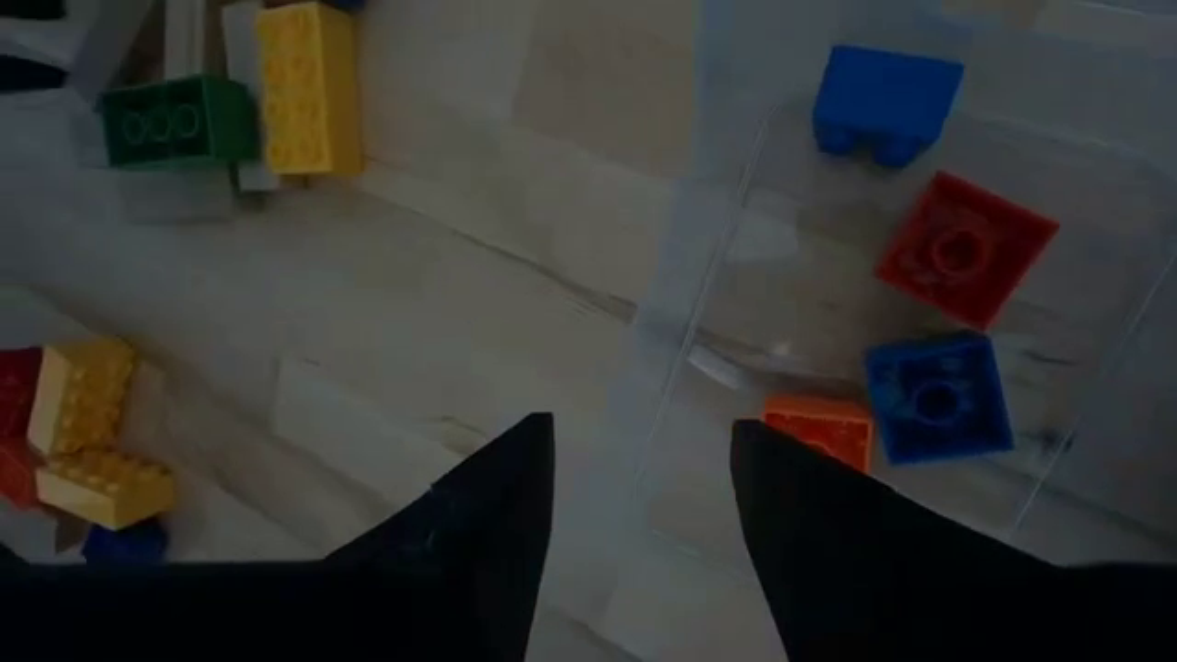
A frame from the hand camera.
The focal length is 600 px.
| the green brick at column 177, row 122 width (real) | 3.4 centimeters |
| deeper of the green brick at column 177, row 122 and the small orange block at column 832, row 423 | The green brick |
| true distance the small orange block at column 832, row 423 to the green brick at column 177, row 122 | 27.1 centimeters |
